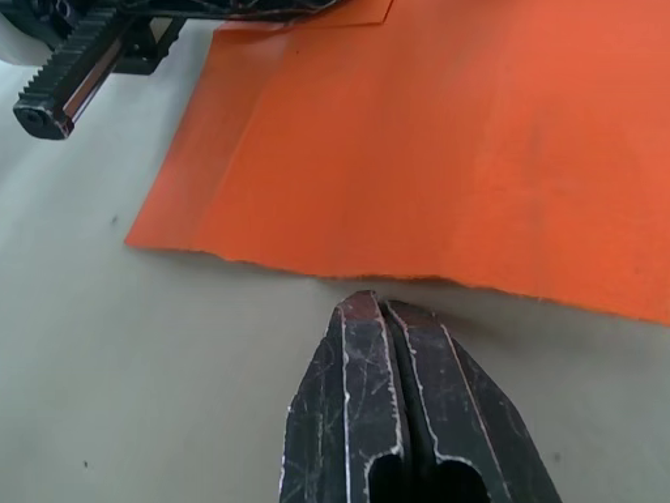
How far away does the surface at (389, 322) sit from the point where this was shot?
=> 3.1 inches
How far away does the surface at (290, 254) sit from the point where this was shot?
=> 4.4 inches
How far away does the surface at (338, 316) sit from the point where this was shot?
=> 3.1 inches
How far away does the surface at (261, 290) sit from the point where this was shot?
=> 4.6 inches
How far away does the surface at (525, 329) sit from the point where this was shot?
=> 3.4 inches
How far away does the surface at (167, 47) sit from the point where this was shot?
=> 6.5 inches
